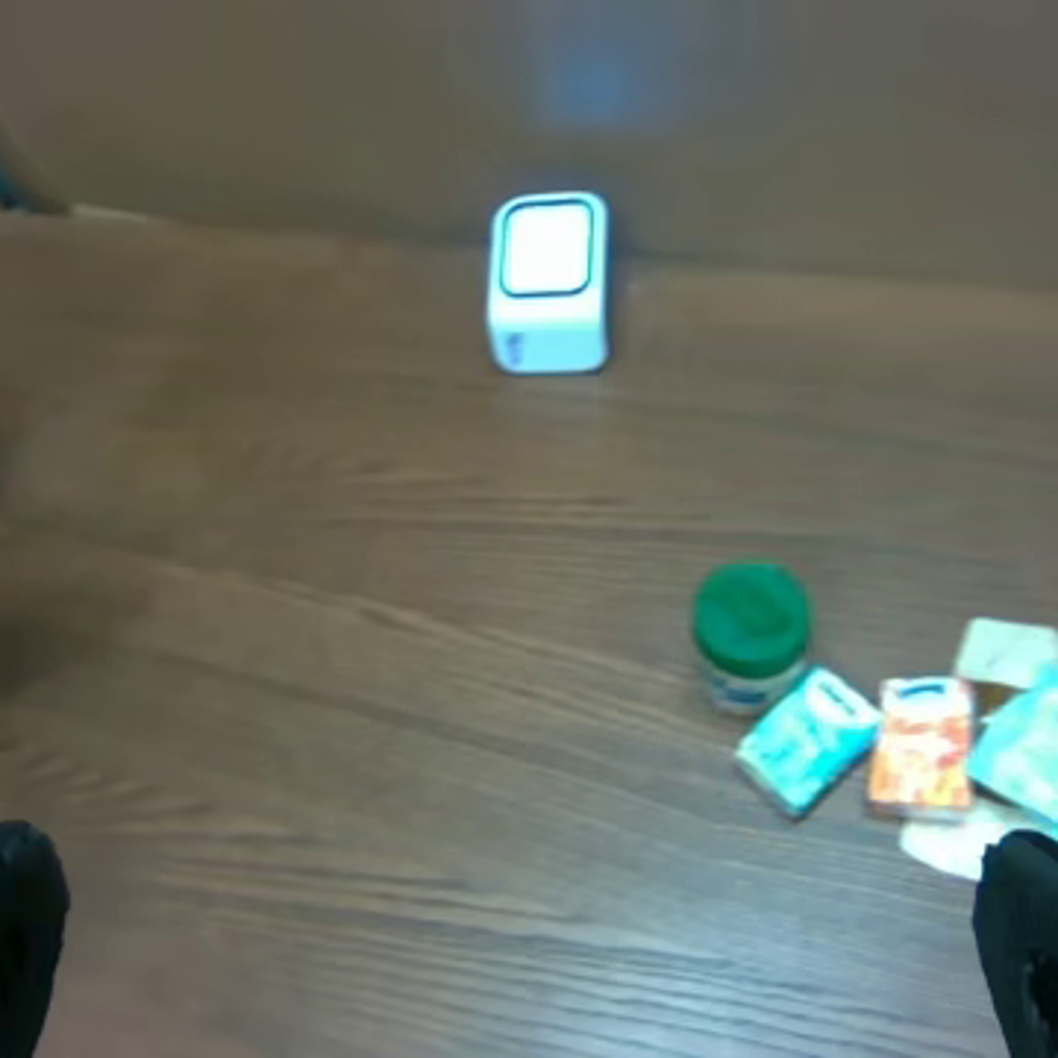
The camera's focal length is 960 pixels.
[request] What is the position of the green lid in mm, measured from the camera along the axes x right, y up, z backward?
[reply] (127, -44, -534)
